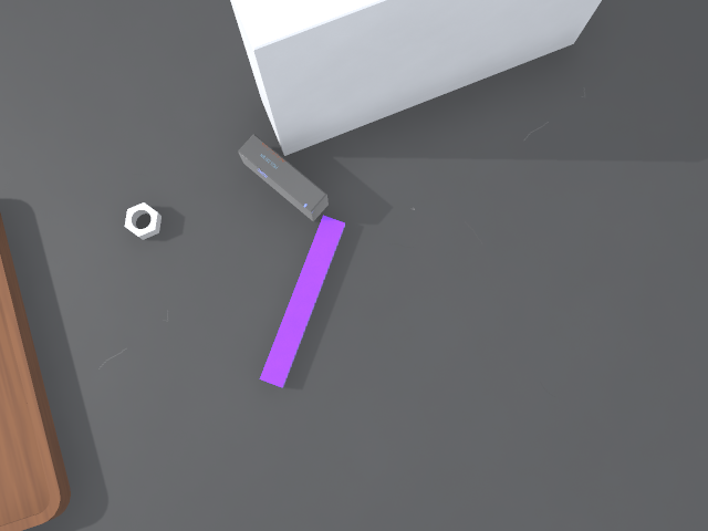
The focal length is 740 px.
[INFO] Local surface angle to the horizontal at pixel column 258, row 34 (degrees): 0
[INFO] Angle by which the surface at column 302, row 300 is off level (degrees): 0
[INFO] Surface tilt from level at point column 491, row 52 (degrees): 90
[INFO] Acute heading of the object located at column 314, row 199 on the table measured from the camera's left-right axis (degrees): 40
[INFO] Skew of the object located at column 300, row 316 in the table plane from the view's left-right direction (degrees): 70
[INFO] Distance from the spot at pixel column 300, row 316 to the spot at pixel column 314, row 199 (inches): 2.8
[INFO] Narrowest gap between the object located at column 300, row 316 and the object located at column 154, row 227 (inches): 3.7
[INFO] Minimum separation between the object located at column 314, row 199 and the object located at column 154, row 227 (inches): 2.4
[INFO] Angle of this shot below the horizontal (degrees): 81
